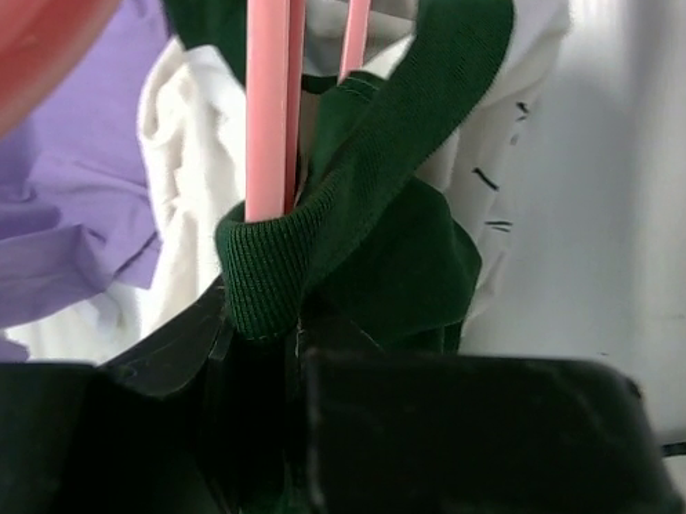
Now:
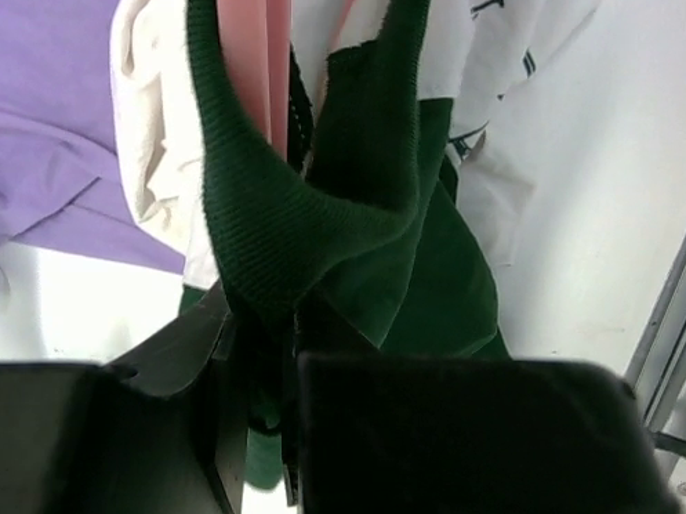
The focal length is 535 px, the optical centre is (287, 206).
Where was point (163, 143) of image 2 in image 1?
[177, 177]
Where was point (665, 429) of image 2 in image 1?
on the gripper
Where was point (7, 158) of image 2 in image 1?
[107, 210]
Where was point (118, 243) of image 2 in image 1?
hidden
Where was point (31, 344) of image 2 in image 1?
hidden
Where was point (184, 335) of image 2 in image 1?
on the gripper
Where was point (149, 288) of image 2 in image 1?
hidden
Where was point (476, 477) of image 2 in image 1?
on the gripper
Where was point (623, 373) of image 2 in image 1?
on the gripper
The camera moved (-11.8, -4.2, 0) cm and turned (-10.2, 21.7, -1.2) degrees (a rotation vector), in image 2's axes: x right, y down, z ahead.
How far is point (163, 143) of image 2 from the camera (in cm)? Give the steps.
Same point in image 1: (177, 177)
Lens distortion: small
With the camera's turn undone = (177, 177) rotated by (10.2, -21.7, 1.2) degrees = (-71, 59)
Disparity in x = -71 - 163 = -234 px
Pixels from centre = -71 - 287 = -358 px
Depth = (focal length * move right - pixels from centre * move ahead) / disparity = (535 * (-11.8) - (-358) * 0) / (-234) = (-6313 - 0) / (-234) = -6313 / (-234) = 27.0 cm
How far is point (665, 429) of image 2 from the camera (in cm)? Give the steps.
Same point in image 1: it moves with the camera, so can't triangulate
Depth by eye: about 3.0 cm
